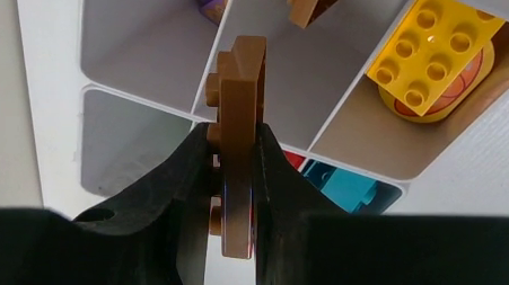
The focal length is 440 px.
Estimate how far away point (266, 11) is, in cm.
19.4
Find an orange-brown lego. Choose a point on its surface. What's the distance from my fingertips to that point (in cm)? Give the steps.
Where the fingertips would meet: at (232, 134), depth: about 14.9 cm
Orange-brown lego: at (234, 89), depth: about 11.8 cm
Ahead = object depth - fingertip depth = 11.8 - 14.9 = -3.1 cm
Right of the fingertips: about 0.2 cm
Down from the fingertips: about -1.6 cm
Distance = sqrt(ahead^2 + right^2 + down^2) = sqrt((-3.1)^2 + 0.2^2 + (-1.6)^2) = 3.5 cm
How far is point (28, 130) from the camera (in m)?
0.60
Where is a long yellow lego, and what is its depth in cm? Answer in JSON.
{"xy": [441, 33], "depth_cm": 17.9}
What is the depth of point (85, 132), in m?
0.22
